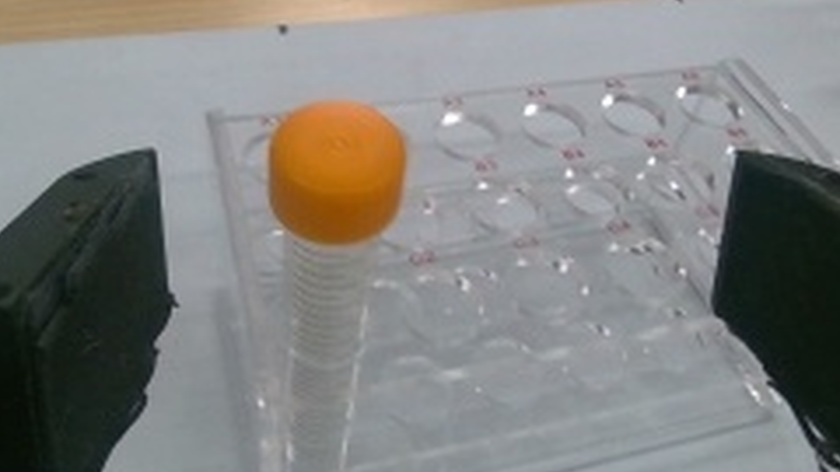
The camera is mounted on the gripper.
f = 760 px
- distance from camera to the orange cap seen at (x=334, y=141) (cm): 11.3
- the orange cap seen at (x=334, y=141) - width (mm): 20
